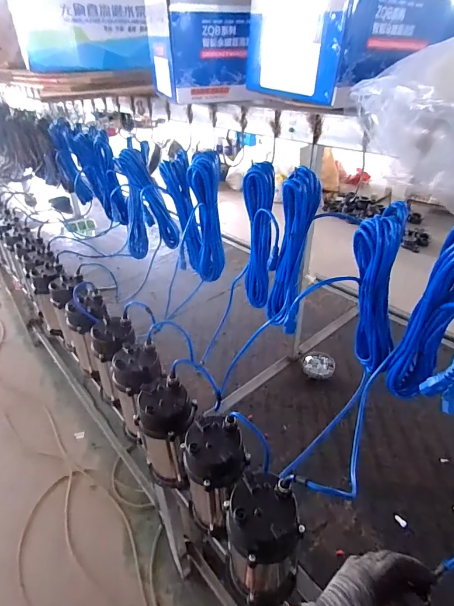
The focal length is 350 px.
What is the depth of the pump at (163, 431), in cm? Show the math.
Edges: (174, 375), (158, 482)
Actual size ≈ 25.9 cm
Apparent size = √((174 − 158)² + (482 − 375)²) = 108 px
Distance from the camera = focal length × actual size ÷ apparent size = 350 × 25.9 ÷ 108 = 83.9 cm
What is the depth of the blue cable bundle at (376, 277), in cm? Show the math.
Edges: (388, 206), (370, 374)
Actual size ≈ 31.2 cm
Apparent size = √((388 − 370)² + (374 − 206)²) = 169 px
Distance from the camera = focal length × actual size ÷ apparent size = 350 × 31.2 ÷ 169 = 64.6 cm
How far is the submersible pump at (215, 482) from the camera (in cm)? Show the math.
Edges: (199, 416), (222, 534)
Actual size ≈ 25.3 cm
Apparent size = √((222 − 199)² + (534 − 416)²) = 120 px
Distance from the camera = focal length × actual size ÷ apparent size = 350 × 25.3 ÷ 120 = 73.8 cm
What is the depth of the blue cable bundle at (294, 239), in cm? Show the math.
Edges: (309, 169), (287, 332)
Actual size ≈ 35.6 cm
Apparent size = √((309 − 287)² + (332 − 169)²) = 164 px
Distance from the camera = focal length × actual size ÷ apparent size = 350 × 35.6 ÷ 164 = 76.0 cm
